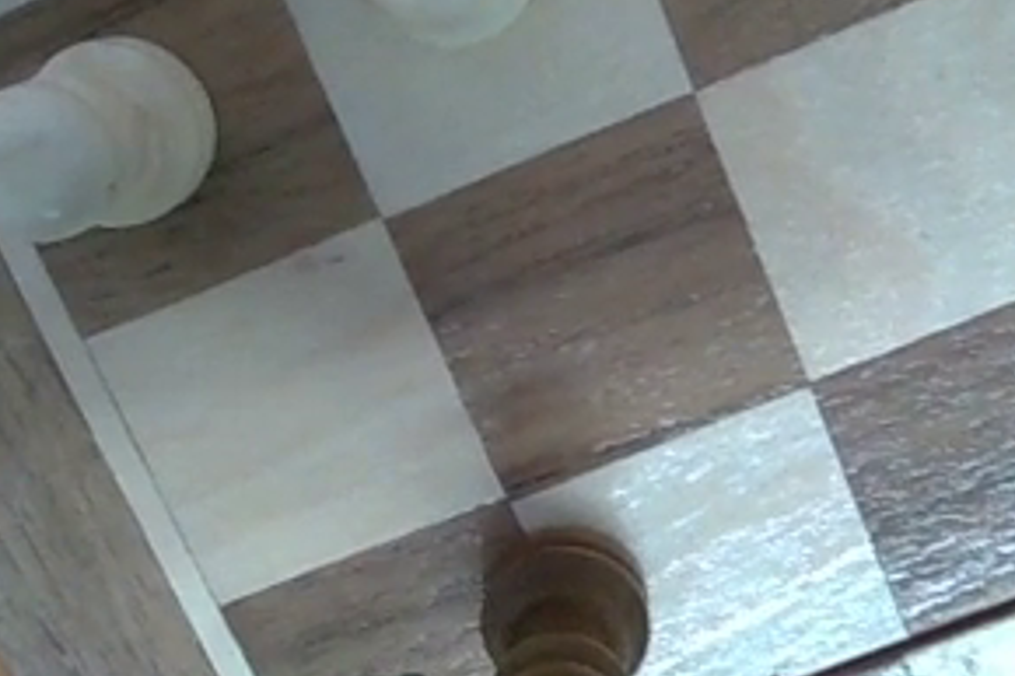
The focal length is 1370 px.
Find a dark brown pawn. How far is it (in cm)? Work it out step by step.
Pixel: (565, 593)
Opposite edges: (498, 665), (635, 665)
Span in pixels = 635 - 498 = 137 px
Physical span ~ 1.1 cm
Depth = focal length * physical span / span in pixels = 1370 * 1.1 / 137 = 11.0 cm
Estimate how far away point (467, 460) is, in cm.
13.1
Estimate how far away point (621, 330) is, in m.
0.128
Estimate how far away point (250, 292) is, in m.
0.127
